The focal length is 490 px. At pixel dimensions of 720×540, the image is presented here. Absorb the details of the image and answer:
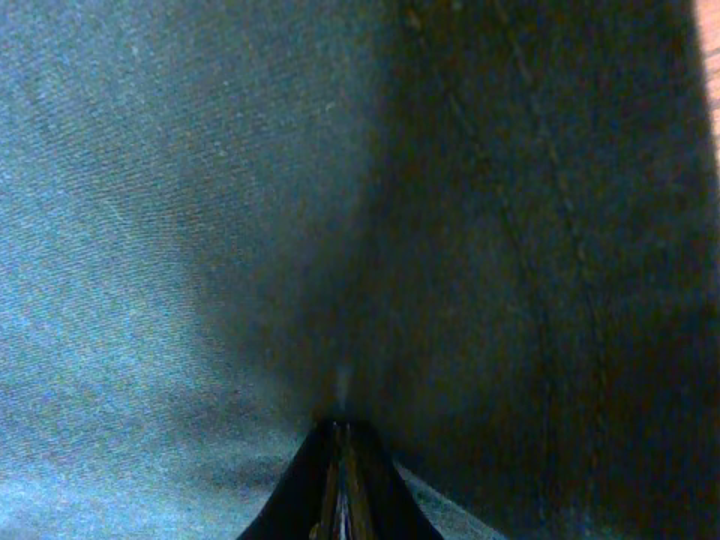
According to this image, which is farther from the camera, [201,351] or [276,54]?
[201,351]

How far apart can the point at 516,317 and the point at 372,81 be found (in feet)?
0.143

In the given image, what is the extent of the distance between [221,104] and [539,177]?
0.154 feet

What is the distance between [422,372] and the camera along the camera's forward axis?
0.285ft

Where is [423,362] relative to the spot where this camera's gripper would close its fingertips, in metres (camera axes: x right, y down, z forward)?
(0.015, -0.018, -0.009)

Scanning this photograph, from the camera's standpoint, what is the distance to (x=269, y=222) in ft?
0.257

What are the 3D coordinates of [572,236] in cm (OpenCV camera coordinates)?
(3.2, -0.5, 7.4)

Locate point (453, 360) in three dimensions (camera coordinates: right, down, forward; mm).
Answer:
(16, 16, 85)

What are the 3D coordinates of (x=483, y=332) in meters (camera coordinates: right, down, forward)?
(0.021, 0.010, 0.082)

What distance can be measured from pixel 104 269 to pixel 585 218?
0.080 m

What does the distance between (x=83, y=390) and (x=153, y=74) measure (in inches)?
2.61

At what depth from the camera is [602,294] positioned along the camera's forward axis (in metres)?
0.077

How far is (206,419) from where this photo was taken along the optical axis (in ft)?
0.318

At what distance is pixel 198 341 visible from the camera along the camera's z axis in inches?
3.52

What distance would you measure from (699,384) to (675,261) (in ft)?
0.076

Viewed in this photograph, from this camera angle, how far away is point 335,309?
0.084 meters

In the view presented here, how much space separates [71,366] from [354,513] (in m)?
0.068

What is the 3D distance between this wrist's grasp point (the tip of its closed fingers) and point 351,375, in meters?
0.016

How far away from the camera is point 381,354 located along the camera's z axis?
0.284 feet

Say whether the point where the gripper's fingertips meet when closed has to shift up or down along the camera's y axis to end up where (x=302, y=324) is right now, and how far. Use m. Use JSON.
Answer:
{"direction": "up", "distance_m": 0.025}

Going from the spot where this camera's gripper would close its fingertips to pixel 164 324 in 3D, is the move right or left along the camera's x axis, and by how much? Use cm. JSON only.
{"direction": "left", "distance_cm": 3.2}

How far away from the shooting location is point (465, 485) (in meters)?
0.096

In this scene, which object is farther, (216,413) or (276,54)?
(216,413)

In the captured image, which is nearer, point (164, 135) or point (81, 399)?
point (164, 135)

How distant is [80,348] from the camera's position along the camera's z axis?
0.306 feet
